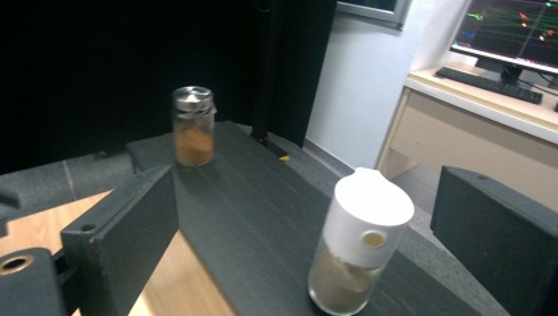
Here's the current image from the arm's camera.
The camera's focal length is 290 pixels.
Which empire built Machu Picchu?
The Inca Empire built Machu Picchu.

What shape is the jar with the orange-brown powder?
It is roughly cylindrical.

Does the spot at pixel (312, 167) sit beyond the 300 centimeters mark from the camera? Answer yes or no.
no

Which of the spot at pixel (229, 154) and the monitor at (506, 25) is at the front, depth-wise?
the spot at pixel (229, 154)

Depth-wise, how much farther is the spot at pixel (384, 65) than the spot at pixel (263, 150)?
113.8 centimeters

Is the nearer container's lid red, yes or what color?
White

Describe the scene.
Two dark gripper jaws frame a view of two clear containers holding powder on a long dark surface. A desk with a keyboard and a screen stands in the background on the right. Part of a light wooden surface shows at the lower left.

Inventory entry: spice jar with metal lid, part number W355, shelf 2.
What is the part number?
Part number W355

